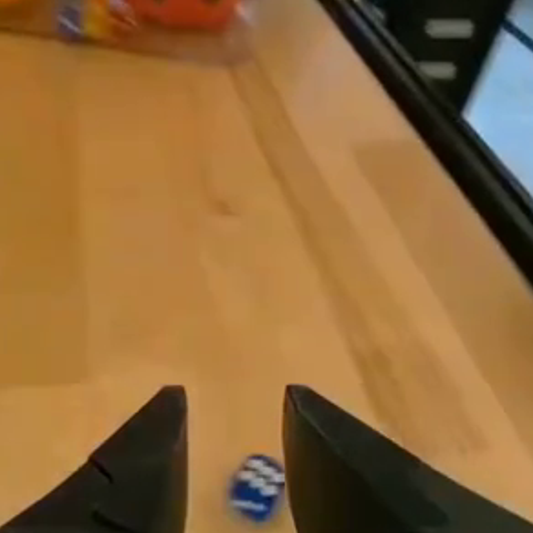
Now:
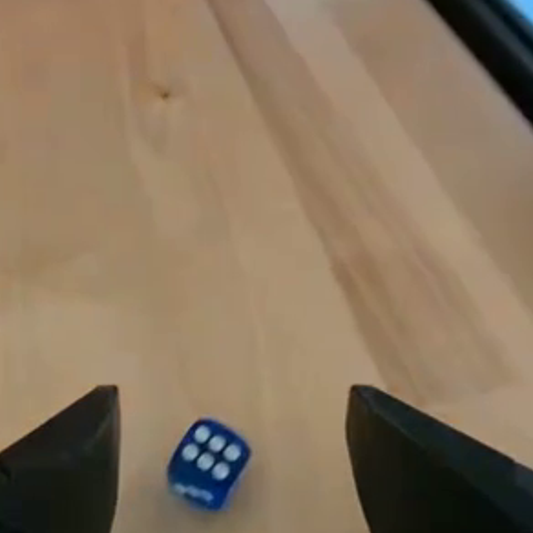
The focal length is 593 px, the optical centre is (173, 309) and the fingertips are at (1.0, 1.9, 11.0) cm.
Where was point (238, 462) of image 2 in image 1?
[281, 485]
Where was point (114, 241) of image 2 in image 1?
[187, 324]
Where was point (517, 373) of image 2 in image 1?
[487, 441]
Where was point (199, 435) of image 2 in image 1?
[253, 463]
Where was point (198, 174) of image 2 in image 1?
[250, 277]
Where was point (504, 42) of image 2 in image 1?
[491, 189]
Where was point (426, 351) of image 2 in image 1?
[419, 421]
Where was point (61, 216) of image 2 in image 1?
[147, 301]
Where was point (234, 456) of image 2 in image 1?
[279, 479]
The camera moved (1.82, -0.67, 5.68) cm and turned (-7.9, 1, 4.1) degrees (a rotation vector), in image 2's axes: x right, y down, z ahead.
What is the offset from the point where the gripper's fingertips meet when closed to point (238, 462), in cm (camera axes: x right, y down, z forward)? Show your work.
In image 1: (281, 485)
Lens distortion: small
Corrected for the turn = (281, 485) rotated by (7.9, -1, -4.1) degrees = (276, 391)
Shift in y = 391 - 462 = -71 px
Pixels from centre = 391 - 309 = 82 px
Depth = (focal length * move down - pixels from centre * move ahead) / shift = (593 * (-0.67) - 82 * 5.68) / (-71) = (-397.31 - 465.76) / (-71) = -863.07 / (-71) = 12.2 cm
Right of the camera = (x - centre x) * depth / focal length = (238 - 173) * 12.2 / 593 = 1.3 cm
Down from the camera = (y - centre y) * depth / focal length = (462 - 309) * 12.2 / 593 = 3.1 cm
Offset = (right, down, depth) - fingertips = (1.3, 3.1, 12.2) - (1.0, 1.9, 11.0) = (0.3, 1.2, 1.2) cm
Between the fingers? maybe
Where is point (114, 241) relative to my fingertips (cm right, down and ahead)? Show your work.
In image 1: (187, 324)
Lens distortion: small
Corrected for the turn = (187, 324) rotated by (7.9, -1, -4.1) degrees = (175, 241)
Shift in x = 175 - 114 = 61 px
Pixels from centre = 175 - 173 = 2 px
Depth = (focal length * move right - pixels from centre * move ahead) / shift = (593 * 1.82 - 2 * 5.68) / 61 = (1079.26 - 11.36) / 61 = 1067.9 / 61 = 17.5 cm
Right of the camera = (x - centre x) * depth / focal length = (114 - 173) * 17.5 / 593 = -1.7 cm
Down from the camera = (y - centre y) * depth / focal length = (241 - 309) * 17.5 / 593 = -2.0 cm
Offset = (right, down, depth) - fingertips = (-1.7, -2.0, 17.5) - (1.0, 1.9, 11.0) = (-2.7, -3.9, 6.5) cm
Between the fingers? no
